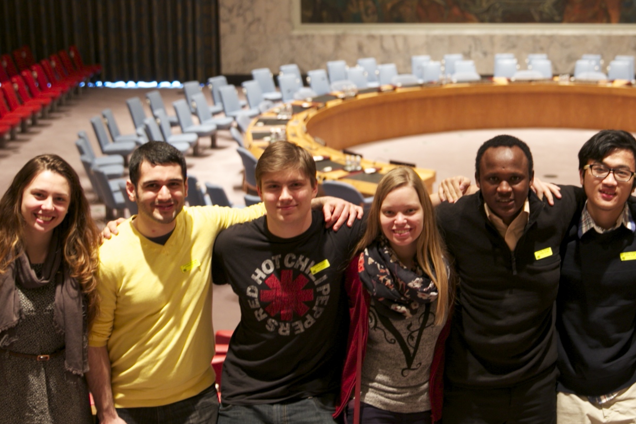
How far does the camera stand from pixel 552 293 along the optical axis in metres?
3.82

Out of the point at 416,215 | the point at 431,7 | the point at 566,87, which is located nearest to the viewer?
the point at 416,215

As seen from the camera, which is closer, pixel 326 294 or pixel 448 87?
pixel 326 294

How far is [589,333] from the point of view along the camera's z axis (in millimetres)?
3865

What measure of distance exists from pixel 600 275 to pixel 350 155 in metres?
7.74

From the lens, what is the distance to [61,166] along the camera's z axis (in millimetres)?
3821

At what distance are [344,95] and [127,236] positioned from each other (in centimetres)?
1132

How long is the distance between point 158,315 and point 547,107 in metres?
13.0

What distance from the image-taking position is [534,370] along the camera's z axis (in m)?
3.84

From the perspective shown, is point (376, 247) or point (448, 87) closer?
point (376, 247)

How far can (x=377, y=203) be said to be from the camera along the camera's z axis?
380cm

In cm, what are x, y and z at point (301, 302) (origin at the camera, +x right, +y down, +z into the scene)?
(-5, 30, 391)

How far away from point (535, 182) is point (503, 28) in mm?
15573

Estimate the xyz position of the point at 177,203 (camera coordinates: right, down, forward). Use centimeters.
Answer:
(-45, -3, 387)

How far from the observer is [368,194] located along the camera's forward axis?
9877 millimetres

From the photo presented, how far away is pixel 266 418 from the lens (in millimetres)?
3932

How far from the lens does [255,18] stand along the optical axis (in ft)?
64.4

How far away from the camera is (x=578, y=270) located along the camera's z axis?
3.84 meters

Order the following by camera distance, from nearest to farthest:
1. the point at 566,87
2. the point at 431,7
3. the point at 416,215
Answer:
the point at 416,215 < the point at 566,87 < the point at 431,7

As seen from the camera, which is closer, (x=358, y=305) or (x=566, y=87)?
(x=358, y=305)

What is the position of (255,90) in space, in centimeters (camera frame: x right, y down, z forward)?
(-85, -168, 1611)

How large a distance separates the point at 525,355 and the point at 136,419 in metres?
1.30

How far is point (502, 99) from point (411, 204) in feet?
41.6
